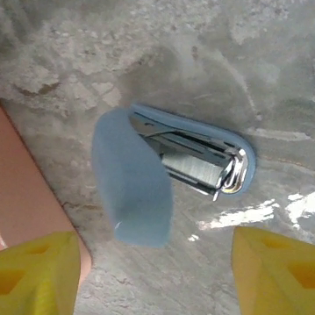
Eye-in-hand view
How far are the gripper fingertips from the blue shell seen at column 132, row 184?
1.9cm
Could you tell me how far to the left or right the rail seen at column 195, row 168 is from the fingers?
Right 1.6cm
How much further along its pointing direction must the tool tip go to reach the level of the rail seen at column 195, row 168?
4.4cm
